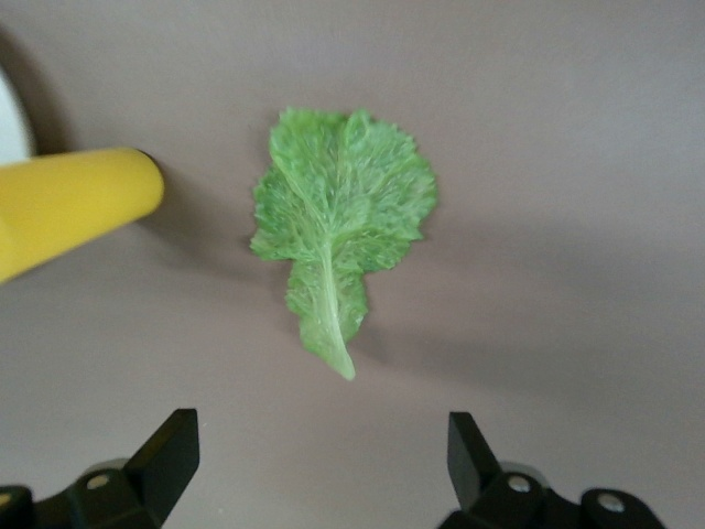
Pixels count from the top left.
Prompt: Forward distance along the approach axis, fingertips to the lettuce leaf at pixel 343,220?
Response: 12.2cm

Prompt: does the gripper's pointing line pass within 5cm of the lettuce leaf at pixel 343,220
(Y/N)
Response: N

